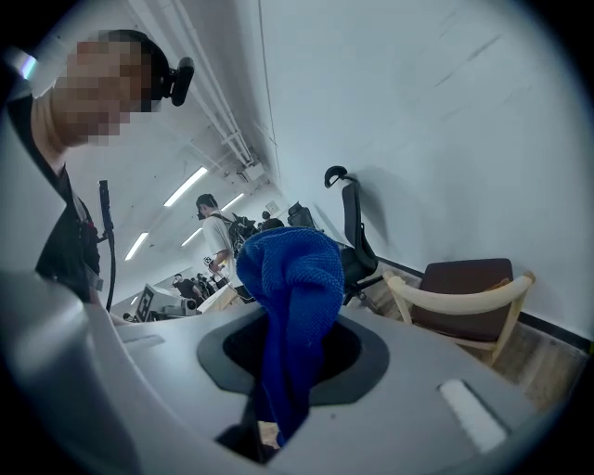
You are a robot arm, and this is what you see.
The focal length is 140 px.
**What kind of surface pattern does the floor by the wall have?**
A wood-grain look

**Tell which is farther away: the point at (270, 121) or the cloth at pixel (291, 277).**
point at (270, 121)

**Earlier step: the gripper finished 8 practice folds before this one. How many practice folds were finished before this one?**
The gripper finished 8 practice folds before this one.

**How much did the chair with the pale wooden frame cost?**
I can't tell its price from the photo.

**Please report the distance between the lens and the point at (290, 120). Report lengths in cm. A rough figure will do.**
115

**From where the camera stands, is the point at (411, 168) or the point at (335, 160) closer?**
point at (411, 168)

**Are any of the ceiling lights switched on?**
Yes, they are lit

